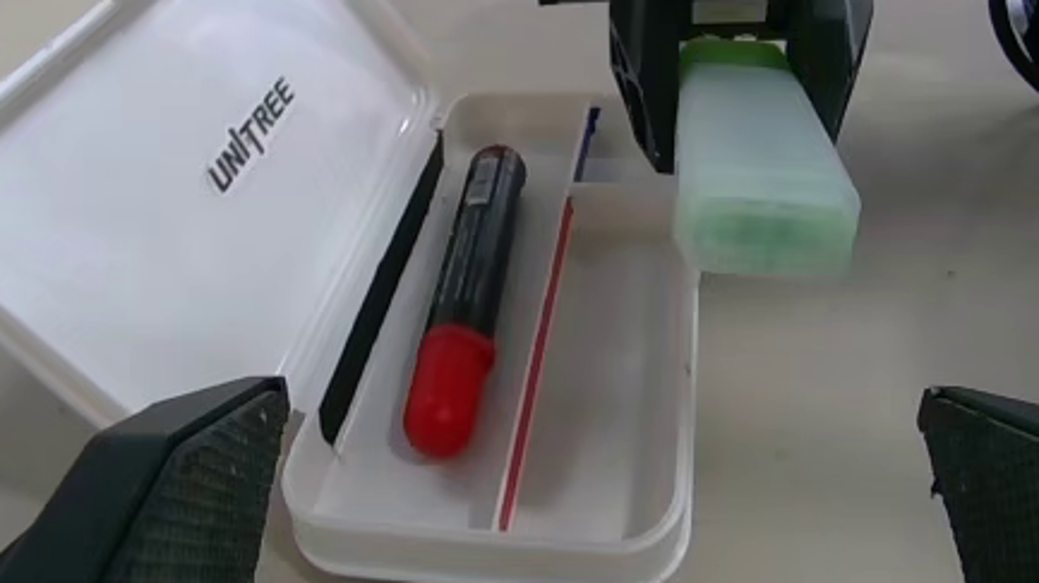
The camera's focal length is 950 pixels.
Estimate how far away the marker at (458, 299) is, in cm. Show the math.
Physical size ≈ 1.6 cm
Edges: (436, 293), (498, 310)
Size in the image = sqrt((498 - 436)^2 + (310 - 293)^2) = 64 px
Distance from the camera = focal length * physical size / size in the image = 950 * 1.6 / 64 = 23.8 cm
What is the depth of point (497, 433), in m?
0.219
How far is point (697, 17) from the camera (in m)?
0.202
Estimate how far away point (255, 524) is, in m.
0.091
